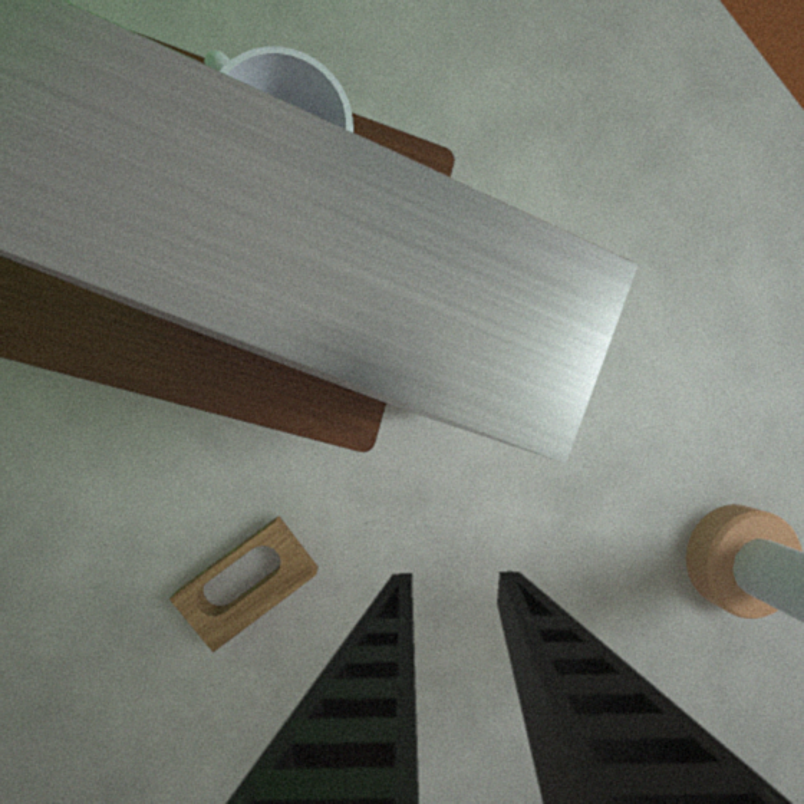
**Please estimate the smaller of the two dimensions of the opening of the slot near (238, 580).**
25 mm

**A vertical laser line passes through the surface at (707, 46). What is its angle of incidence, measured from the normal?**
0°

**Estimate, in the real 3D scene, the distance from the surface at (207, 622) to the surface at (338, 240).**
295 mm

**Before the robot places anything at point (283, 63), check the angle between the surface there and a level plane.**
90°

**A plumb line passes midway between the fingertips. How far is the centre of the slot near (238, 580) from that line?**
138 mm

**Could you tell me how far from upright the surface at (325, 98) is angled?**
0°

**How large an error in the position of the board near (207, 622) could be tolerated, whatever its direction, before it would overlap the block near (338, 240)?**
108 mm

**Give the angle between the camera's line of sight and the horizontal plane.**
83°

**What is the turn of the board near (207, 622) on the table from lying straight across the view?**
36°

